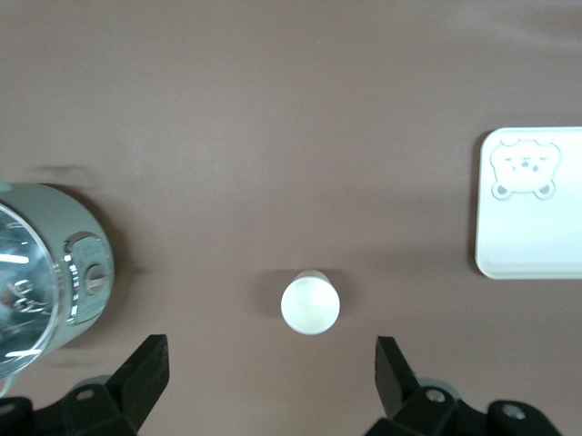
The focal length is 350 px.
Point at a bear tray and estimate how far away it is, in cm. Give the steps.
Location: (533, 204)
Edges: (528, 127), (528, 279)
Size in the image = 279 − 127 = 152 px
Physical size ≈ 22.5 cm
Distance = focal length × physical size / size in the image = 350 × 22.5 / 152 = 51.8 cm
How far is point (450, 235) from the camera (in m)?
0.531
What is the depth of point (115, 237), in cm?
54.5
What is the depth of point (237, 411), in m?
0.574
